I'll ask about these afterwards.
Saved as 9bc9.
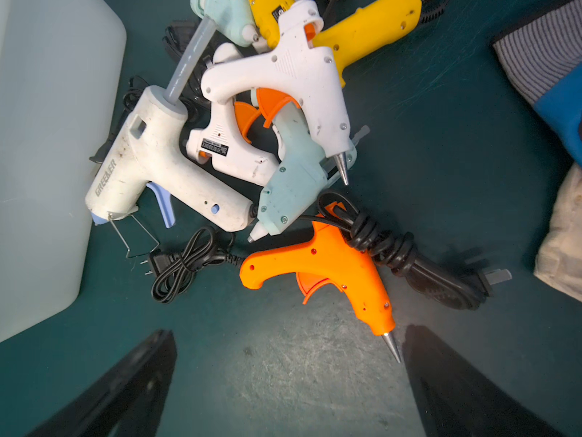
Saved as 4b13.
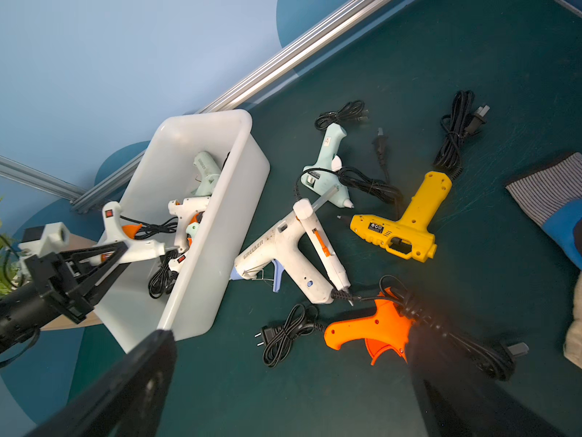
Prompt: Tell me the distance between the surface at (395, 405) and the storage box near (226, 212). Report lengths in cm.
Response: around 33.3 centimeters

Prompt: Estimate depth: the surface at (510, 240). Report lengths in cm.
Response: around 29.2 centimeters

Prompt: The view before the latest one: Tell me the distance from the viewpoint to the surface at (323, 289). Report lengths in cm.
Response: around 23.1 centimeters

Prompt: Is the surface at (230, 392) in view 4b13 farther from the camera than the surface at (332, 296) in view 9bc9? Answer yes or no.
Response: yes

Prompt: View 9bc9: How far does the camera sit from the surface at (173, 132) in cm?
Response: around 22.5 centimeters

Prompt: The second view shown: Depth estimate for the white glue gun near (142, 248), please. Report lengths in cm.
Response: around 38.5 centimeters

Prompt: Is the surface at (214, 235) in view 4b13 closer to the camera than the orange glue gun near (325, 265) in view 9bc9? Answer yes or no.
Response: no

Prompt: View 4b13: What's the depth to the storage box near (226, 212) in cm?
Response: around 41.3 centimeters

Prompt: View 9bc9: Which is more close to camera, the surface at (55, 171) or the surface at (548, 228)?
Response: the surface at (548, 228)

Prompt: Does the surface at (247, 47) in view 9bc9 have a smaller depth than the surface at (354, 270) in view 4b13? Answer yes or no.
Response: yes

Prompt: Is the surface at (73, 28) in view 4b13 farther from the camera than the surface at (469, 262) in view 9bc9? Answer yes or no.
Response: yes

